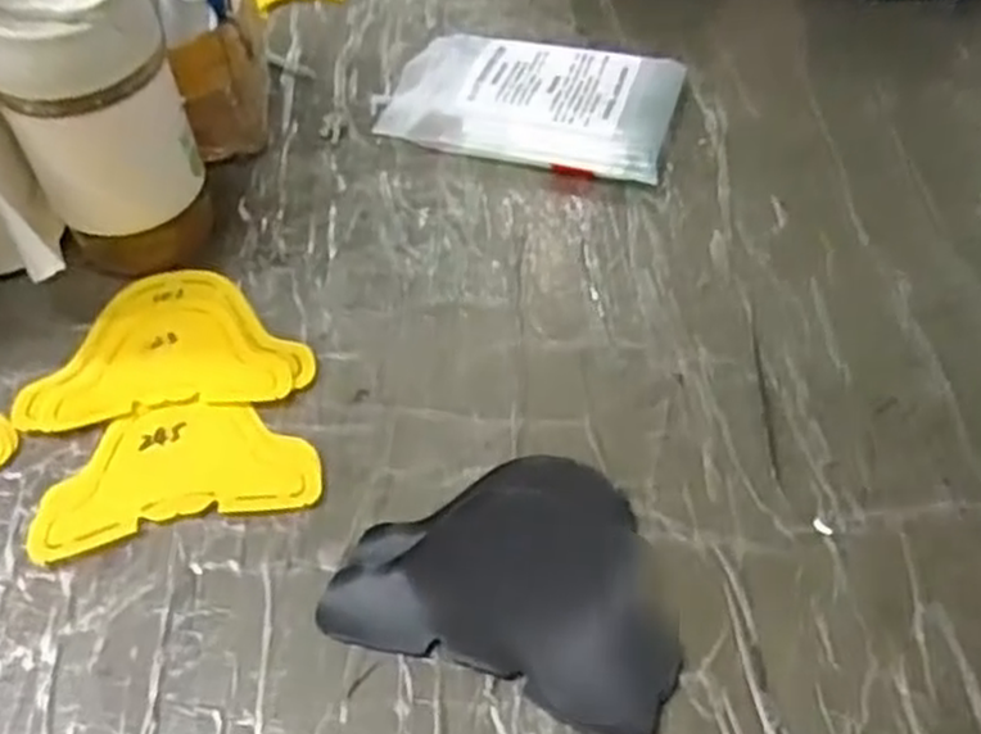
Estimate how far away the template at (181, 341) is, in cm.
50.4
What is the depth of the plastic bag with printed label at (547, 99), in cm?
60.6
